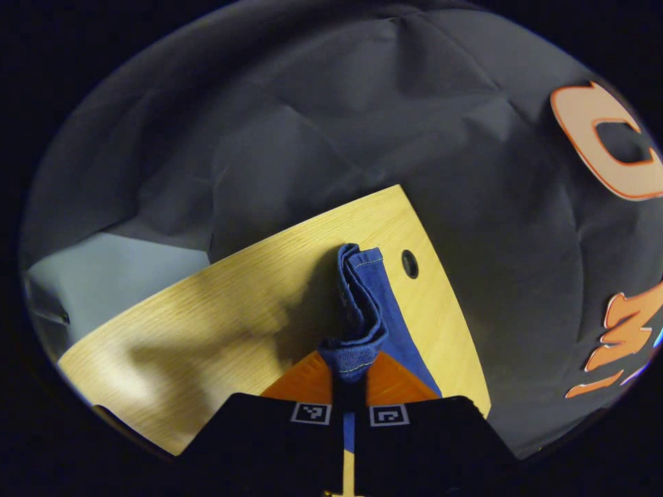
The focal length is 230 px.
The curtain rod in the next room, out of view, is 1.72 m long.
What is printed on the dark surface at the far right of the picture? Large orange letters
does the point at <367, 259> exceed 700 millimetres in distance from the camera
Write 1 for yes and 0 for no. 0
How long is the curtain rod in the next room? The curtain rod is 1.72 m long.
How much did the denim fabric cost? The photo can't show what the fabric cost.
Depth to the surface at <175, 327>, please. ~116 millimetres
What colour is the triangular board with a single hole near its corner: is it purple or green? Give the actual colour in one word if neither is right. Tan
